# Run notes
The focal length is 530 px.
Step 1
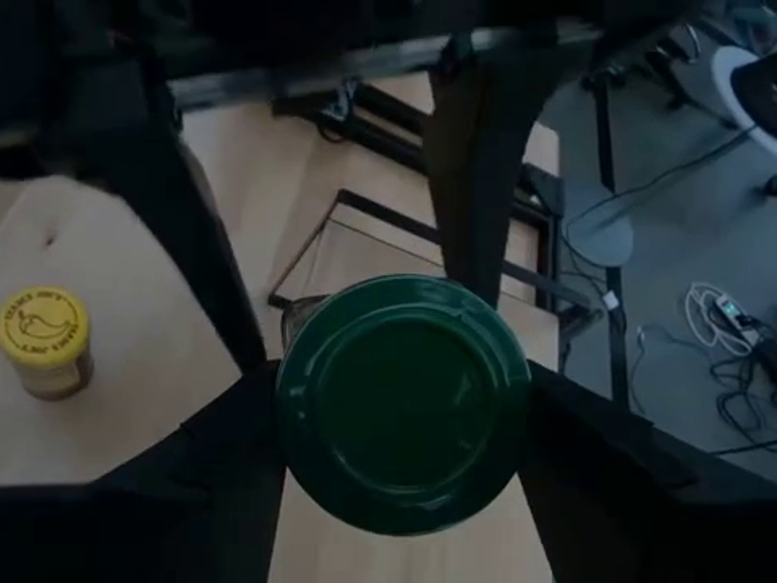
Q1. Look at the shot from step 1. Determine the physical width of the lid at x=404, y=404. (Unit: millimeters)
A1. 43 mm

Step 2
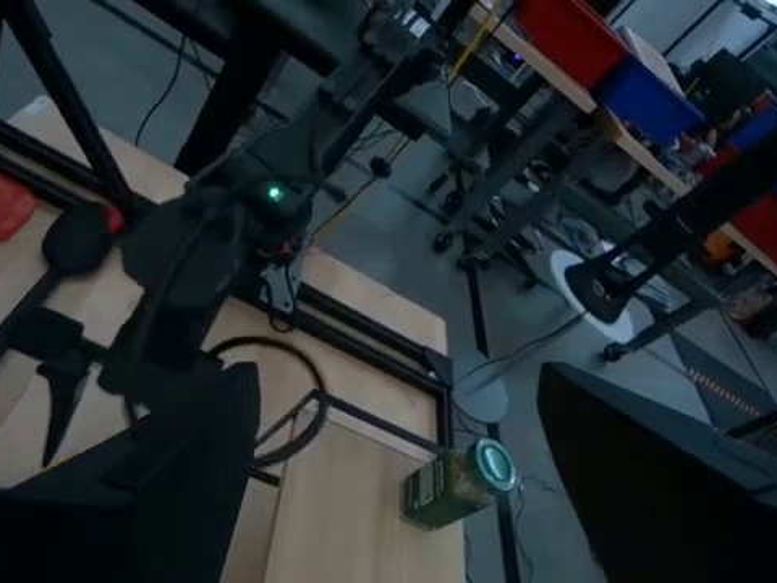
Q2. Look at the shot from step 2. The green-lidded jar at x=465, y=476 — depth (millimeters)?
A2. 432 mm

